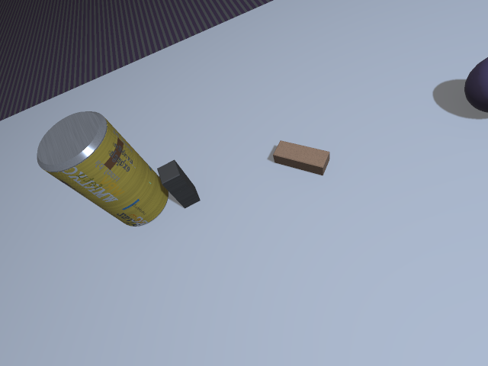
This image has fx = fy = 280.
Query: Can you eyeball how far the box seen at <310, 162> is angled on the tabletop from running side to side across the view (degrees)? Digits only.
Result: 27
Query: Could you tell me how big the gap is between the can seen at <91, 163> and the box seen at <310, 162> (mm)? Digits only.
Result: 130
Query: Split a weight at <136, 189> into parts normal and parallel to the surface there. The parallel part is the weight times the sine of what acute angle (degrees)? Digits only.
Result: 90
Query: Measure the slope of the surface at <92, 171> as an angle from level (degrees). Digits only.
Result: 90
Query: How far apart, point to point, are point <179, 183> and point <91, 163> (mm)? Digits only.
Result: 82
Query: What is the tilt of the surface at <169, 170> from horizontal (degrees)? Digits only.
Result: 0
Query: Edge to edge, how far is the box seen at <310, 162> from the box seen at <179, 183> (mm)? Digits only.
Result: 95
